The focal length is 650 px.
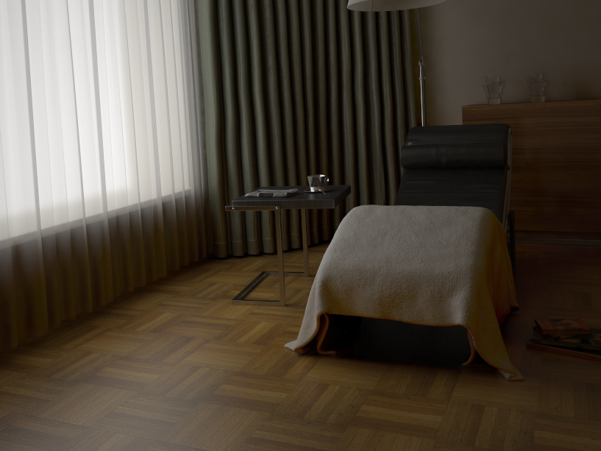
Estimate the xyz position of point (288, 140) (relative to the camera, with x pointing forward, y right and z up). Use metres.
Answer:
(4.23, -0.08, 0.56)

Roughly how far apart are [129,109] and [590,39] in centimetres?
303

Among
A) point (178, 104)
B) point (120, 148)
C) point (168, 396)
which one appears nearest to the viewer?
point (168, 396)

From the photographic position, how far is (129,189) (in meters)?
3.45

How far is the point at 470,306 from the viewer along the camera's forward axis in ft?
7.52

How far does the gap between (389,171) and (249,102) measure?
1139 mm

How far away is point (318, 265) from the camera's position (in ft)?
13.0

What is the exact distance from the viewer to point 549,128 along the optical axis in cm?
406

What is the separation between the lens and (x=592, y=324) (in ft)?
9.25

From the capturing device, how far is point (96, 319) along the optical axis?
3.17m

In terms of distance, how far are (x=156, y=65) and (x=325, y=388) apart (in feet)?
7.07

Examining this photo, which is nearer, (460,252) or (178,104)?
(460,252)

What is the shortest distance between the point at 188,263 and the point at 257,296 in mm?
726

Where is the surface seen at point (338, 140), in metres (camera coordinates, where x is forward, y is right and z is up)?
(4.45, 0.26, 0.59)

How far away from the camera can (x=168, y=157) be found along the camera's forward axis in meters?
3.72

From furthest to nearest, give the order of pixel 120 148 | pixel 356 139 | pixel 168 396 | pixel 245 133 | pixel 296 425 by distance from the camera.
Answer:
pixel 356 139
pixel 245 133
pixel 120 148
pixel 168 396
pixel 296 425

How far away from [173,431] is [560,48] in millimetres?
3609

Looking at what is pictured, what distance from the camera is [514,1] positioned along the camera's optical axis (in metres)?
4.38

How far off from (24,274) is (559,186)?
3.13 meters

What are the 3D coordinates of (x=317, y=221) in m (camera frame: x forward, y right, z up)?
(4.46, 0.11, 0.03)

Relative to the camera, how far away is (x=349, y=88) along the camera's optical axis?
4401mm

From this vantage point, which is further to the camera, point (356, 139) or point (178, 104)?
point (356, 139)

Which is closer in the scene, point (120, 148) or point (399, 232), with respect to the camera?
point (399, 232)
